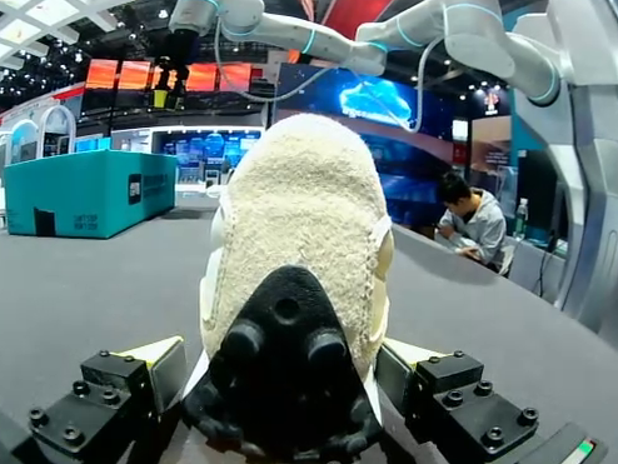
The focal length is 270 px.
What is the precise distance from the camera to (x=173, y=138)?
473.3 cm

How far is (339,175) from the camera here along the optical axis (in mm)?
68

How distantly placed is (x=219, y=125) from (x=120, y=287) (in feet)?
17.99

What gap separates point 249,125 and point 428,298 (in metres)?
5.58

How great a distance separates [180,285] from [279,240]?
19.4cm

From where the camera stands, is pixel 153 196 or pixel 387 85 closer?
pixel 153 196

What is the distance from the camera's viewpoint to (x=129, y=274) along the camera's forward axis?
0.23m

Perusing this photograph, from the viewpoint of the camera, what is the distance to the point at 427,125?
2.52 metres

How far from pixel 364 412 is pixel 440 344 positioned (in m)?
0.12

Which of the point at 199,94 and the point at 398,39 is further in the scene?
the point at 199,94

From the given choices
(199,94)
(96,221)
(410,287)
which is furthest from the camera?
(199,94)

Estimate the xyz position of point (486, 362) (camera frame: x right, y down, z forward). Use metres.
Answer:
(0.126, 0.088, 0.138)

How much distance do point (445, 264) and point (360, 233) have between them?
35.6 centimetres

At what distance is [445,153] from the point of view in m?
2.65

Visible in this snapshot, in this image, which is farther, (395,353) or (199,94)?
(199,94)

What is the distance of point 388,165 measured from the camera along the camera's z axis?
8.096ft

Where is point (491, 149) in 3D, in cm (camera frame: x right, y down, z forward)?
(307.7, -143.2, 354.0)

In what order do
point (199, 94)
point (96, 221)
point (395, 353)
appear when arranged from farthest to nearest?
1. point (199, 94)
2. point (96, 221)
3. point (395, 353)

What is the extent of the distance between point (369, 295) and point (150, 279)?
0.764 ft

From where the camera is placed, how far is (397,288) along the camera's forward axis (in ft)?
0.86

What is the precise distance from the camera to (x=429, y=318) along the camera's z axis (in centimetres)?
20.2

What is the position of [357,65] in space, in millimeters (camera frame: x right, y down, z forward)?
(141, -471, 633)

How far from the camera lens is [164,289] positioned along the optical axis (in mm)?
207
